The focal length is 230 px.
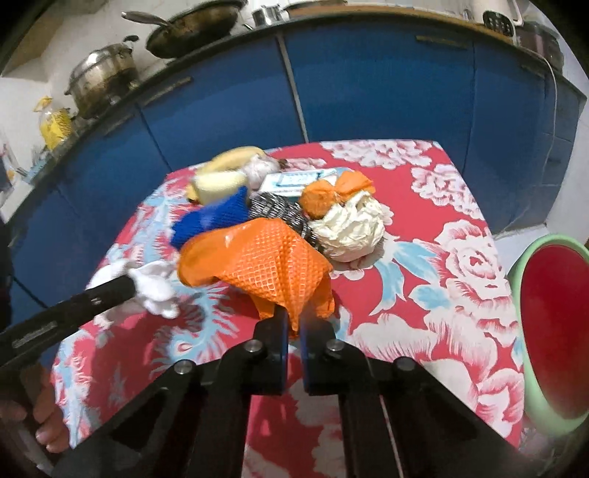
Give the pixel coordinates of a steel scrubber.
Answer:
[280, 213]

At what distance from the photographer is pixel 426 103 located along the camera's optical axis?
39.3cm

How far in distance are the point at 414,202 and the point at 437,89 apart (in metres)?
0.408

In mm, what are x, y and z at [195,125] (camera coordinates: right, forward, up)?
(-238, 463, 288)

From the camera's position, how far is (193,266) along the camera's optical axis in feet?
0.457

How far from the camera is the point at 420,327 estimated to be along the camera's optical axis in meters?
0.135

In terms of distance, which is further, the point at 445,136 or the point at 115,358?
the point at 445,136

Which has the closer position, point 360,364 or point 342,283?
point 360,364

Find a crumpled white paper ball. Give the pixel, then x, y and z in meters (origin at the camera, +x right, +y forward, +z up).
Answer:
(350, 228), at (0.041, 0.156, 0.011)

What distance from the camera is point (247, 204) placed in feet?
0.576

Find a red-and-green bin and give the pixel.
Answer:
[552,349]

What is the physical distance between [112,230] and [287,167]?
2.781ft

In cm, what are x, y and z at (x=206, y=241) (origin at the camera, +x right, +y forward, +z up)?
(-5.7, 14.1, 0.1)

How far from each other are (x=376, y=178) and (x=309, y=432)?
0.895 ft

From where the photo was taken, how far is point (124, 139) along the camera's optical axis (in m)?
0.460

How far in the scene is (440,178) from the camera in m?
0.236

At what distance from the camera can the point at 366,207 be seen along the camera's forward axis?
0.576 feet

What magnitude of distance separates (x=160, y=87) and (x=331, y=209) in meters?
0.531

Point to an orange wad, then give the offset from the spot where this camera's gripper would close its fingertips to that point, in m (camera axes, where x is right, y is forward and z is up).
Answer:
[331,195], offset (0.034, 0.068, 0.080)

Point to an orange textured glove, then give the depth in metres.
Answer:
(265, 257), 0.121 metres

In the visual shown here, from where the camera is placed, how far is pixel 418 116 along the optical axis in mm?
424
